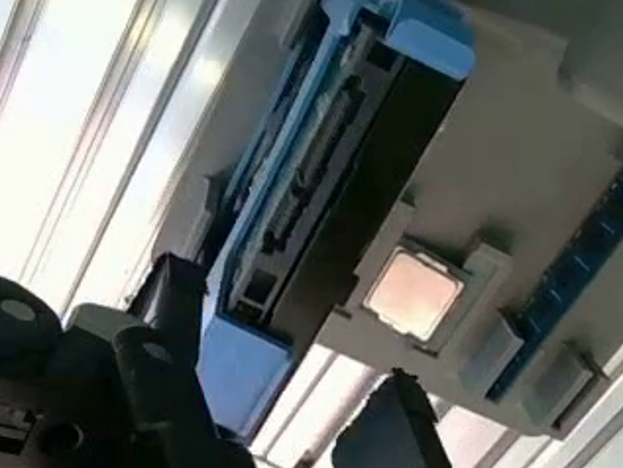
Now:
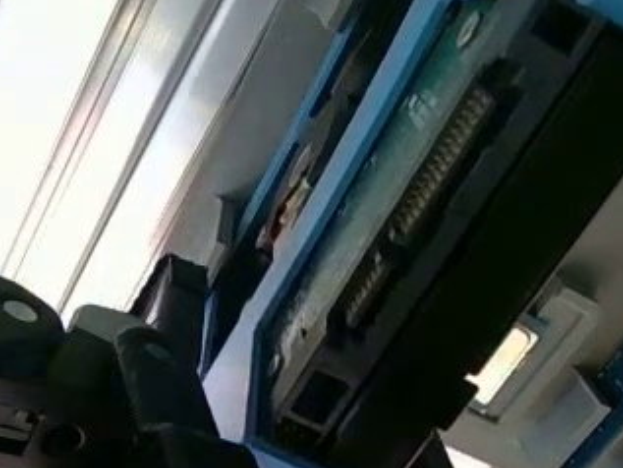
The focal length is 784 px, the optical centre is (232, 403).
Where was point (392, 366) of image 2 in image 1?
[301, 265]
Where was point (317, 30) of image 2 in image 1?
[277, 48]
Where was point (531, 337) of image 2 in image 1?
[458, 284]
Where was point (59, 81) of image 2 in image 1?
[80, 90]
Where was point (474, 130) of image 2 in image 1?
[341, 117]
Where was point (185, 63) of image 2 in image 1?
[178, 75]
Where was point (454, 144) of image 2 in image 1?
[331, 127]
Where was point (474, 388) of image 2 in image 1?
[353, 278]
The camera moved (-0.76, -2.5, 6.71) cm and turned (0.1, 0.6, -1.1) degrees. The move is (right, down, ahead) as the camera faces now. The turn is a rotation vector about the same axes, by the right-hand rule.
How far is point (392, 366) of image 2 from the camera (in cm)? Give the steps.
In image 1: (301, 265)
Lens distortion: small
Without the rotation = (301, 265) rotated by (-0.1, -0.6, 1.1) degrees = (295, 268)
Shift in y = 268 − 366 = -98 px
Pixels from centre = 268 − 403 = -135 px
Depth = (focal length × move down − pixels from centre × move ahead) ÷ shift = (784 × (-2.5) − (-135) × 6.71) ÷ (-98) = (-1960 − (-905.85)) ÷ (-98) = -1054.15 ÷ (-98) = 10.8 cm
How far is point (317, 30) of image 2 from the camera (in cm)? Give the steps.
In image 1: (277, 48)
Lens distortion: small
Without the rotation = (277, 48) rotated by (-0.1, -0.6, 1.1) degrees = (276, 51)
Shift in x = 276 − 317 = -41 px
Pixels from centre = 276 − 232 = 44 px
Depth = (focal length × move right − pixels from centre × move ahead) ÷ shift = (784 × (-0.76) − 44 × 6.71) ÷ (-41) = (-595.84 − 295.24) ÷ (-41) = -891.08 ÷ (-41) = 21.7 cm
